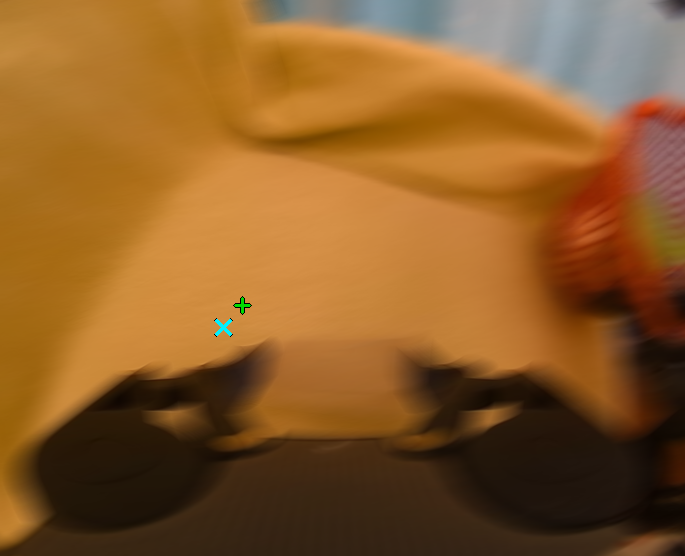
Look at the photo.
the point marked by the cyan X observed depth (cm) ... 22.5
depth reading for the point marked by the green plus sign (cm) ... 23.9
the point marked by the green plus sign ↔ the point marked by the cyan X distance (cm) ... 2.3
